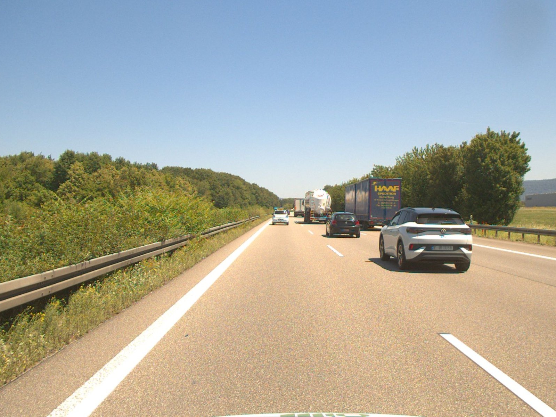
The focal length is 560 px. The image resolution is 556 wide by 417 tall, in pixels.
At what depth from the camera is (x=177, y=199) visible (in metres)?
17.9

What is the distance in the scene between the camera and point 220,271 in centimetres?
1424

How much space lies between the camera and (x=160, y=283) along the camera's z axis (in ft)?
36.8

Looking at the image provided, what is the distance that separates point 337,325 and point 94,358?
3166 mm

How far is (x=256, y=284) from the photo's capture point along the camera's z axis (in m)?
11.6

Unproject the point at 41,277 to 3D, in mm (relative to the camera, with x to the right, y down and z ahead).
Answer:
(-2865, 800, 6913)

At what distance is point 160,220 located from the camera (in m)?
15.5

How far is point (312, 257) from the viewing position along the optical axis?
18409 mm

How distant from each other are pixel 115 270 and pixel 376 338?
5.37 meters

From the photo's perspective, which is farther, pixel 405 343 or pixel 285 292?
pixel 285 292

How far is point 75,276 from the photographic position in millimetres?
8231

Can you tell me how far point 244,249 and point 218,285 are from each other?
9821 mm

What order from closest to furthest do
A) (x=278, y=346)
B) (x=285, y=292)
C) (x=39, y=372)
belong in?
(x=39, y=372) → (x=278, y=346) → (x=285, y=292)

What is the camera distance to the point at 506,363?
5.72 metres

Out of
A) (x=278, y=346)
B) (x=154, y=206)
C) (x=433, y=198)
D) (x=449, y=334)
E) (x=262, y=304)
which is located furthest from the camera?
(x=433, y=198)

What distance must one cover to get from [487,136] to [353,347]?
47718 mm

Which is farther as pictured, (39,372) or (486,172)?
(486,172)

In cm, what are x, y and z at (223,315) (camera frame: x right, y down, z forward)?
(-78, 147, 812)

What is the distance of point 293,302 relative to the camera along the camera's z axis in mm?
9405

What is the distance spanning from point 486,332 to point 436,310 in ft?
5.00

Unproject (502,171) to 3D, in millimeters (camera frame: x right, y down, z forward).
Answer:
(18865, -2980, 46552)

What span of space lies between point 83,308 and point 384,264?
10152 mm

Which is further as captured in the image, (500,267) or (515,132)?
(515,132)
